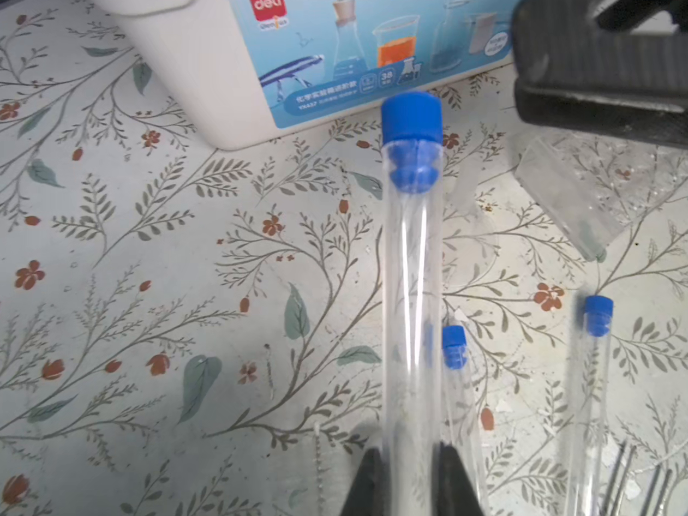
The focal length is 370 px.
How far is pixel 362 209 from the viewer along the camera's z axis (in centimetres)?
25.0

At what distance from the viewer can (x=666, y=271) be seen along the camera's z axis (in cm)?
20.6

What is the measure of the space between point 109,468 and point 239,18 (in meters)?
0.218

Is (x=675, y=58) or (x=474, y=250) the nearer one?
(x=675, y=58)

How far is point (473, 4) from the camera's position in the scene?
0.218 meters

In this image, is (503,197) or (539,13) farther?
(503,197)

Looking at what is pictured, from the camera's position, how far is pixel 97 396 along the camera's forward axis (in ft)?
0.734

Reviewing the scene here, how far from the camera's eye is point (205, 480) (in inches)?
7.87

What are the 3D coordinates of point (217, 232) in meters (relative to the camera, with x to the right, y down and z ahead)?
(-0.078, -0.015, 0.255)

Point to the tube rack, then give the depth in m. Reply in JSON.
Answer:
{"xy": [581, 197], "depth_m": 0.230}

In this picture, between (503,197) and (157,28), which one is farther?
(503,197)

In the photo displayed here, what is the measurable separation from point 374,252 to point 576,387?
14.1cm

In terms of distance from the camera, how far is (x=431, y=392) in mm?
85

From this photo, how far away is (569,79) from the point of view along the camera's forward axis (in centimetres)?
6.6

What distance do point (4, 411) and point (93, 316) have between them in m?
0.056

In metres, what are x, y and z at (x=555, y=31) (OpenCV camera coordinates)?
(0.041, -0.042, 0.066)

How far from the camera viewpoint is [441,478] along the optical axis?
3.07 inches

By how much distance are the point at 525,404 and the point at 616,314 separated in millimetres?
80
